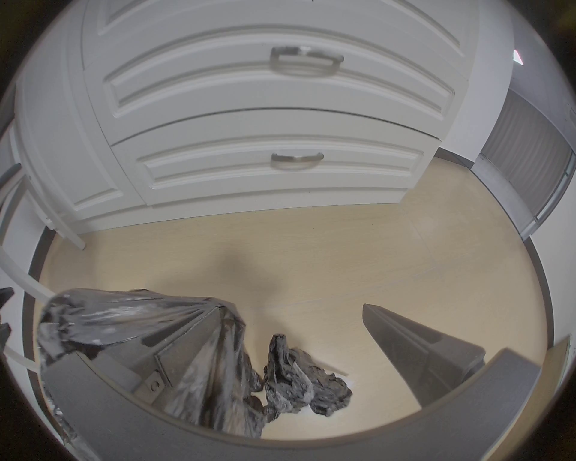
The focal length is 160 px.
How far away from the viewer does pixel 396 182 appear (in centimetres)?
39.2

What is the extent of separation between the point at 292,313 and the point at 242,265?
0.493ft

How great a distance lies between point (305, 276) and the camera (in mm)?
329

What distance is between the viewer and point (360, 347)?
24.2cm

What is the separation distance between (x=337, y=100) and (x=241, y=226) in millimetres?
354

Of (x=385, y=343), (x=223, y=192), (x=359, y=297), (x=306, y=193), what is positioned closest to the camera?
(x=385, y=343)

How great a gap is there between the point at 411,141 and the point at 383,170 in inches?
4.20

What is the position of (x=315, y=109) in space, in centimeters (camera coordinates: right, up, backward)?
(4.8, 21.2, -22.9)

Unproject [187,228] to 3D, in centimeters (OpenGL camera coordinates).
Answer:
(-28.1, 0.6, -39.0)

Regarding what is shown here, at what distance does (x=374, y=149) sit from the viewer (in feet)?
0.997

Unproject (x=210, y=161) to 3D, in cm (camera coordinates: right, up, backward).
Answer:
(-15.8, 14.2, -28.0)

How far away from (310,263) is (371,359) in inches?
9.55

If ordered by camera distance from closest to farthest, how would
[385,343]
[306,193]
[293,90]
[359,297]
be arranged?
[385,343]
[293,90]
[359,297]
[306,193]

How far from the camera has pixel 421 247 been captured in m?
0.384

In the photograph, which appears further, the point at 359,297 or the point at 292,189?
the point at 292,189

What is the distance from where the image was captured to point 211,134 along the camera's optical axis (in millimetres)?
235

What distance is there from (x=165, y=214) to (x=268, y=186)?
0.317 m

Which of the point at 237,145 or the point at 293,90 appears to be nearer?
the point at 293,90

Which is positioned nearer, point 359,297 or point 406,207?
point 359,297

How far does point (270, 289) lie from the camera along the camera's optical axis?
310 millimetres

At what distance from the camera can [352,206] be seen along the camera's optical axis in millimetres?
463

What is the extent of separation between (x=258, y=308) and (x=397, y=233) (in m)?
0.439

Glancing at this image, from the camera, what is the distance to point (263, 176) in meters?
0.333
